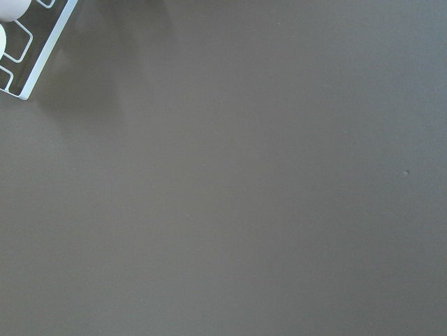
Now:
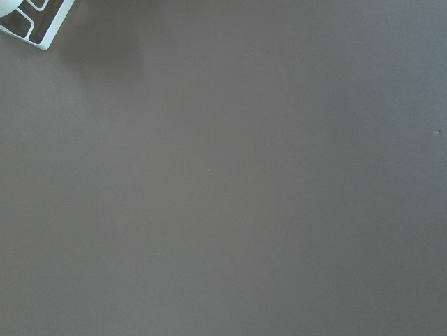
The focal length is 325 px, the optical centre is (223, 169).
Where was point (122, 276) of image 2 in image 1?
[107, 322]
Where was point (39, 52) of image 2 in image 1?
[19, 102]
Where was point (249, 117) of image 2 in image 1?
[225, 162]
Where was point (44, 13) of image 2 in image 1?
[22, 64]
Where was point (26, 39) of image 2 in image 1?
[6, 91]
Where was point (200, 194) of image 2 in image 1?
[179, 239]
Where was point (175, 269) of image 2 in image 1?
[158, 314]
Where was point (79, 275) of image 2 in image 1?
[66, 322]
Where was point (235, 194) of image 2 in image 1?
[214, 238]
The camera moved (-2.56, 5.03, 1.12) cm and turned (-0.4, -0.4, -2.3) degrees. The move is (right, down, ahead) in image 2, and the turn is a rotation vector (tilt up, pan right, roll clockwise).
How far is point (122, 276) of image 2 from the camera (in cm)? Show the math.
Match in image 1: (107, 322)
Lens distortion: small
Without the rotation = (107, 322) rotated by (0.4, 0.4, 2.3) degrees = (104, 314)
Parallax in y = 314 - 276 = 38 px
Pixels from centre = 314 - 169 = 145 px
Depth = (focal length · move down - pixels from centre · move ahead) / parallax = (325 · 5.03 - 145 · 1.12) / 38 = (1634.75 - 162.4) / 38 = 1472.35 / 38 = 38.7 cm
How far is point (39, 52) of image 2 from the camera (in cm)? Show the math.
Match in image 1: (19, 102)
Lens distortion: small
Without the rotation = (19, 102) rotated by (0.4, 0.4, 2.3) degrees = (25, 92)
Parallax in y = 92 - 52 = 40 px
Pixels from centre = 92 - 169 = -77 px
Depth = (focal length · move down - pixels from centre · move ahead) / parallax = (325 · 5.03 - (-77) · 1.12) / 40 = (1634.75 - (-86.24)) / 40 = 1720.99 / 40 = 43.0 cm
